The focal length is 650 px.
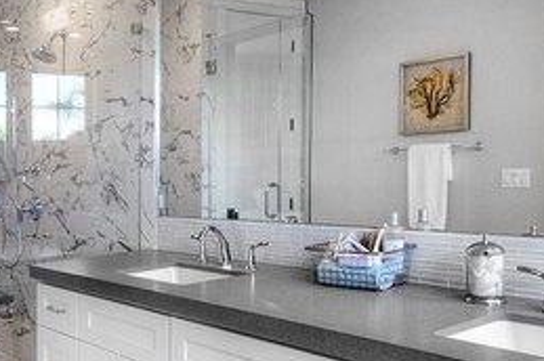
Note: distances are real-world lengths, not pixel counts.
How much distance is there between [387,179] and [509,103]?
43 cm

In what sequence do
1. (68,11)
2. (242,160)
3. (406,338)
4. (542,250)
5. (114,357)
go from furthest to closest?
1. (68,11)
2. (242,160)
3. (114,357)
4. (542,250)
5. (406,338)

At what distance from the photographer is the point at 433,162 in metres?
1.94

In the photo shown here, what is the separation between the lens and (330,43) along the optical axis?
2199 mm

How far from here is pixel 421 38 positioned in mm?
1983

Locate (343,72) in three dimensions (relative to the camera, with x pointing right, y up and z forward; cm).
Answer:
(23, 36, 216)

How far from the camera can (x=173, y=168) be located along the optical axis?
112 inches

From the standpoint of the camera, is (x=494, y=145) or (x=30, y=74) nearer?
(x=494, y=145)

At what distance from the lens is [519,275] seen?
177 cm

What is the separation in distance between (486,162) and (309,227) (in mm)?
656

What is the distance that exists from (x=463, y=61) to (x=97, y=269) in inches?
55.2

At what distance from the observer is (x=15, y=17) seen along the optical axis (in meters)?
3.78

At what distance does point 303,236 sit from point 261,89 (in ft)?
1.93

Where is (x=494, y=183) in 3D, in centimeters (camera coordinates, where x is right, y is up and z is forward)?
(60, -1, 183)

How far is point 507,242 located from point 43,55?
2.68 meters

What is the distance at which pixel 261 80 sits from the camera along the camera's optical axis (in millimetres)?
2467

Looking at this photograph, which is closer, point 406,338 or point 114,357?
point 406,338

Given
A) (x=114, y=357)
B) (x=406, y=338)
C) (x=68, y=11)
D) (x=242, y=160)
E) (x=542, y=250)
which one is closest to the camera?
(x=406, y=338)

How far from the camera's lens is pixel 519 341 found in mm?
1578

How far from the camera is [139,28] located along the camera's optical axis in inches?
117

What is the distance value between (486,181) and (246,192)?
38.1 inches

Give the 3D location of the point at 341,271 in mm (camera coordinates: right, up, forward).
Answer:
(193, -261, 1902)
